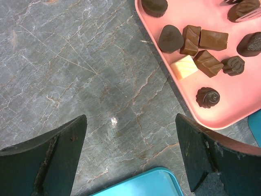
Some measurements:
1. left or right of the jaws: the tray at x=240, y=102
Right.
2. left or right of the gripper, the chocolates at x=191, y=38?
Right.
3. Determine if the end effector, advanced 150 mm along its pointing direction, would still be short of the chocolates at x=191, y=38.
No.
